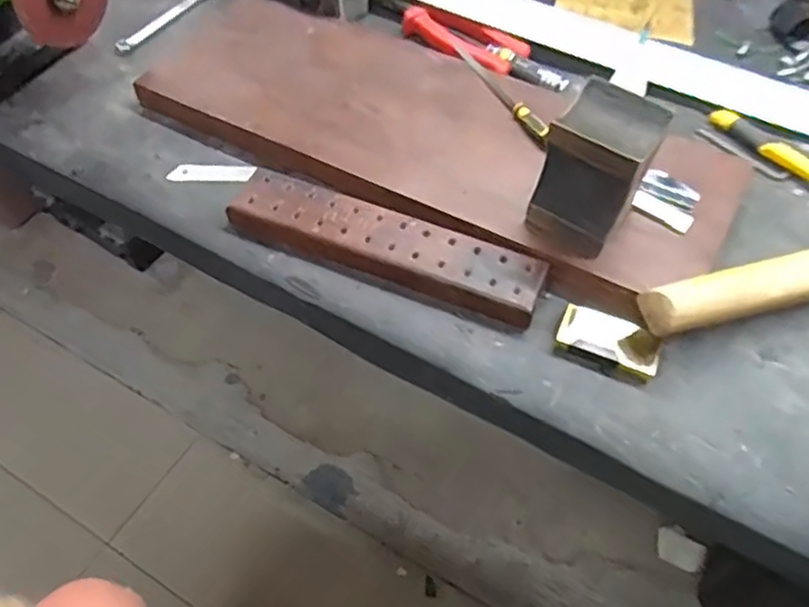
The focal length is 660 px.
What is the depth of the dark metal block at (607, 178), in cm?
45.8
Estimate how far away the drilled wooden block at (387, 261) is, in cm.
50.4
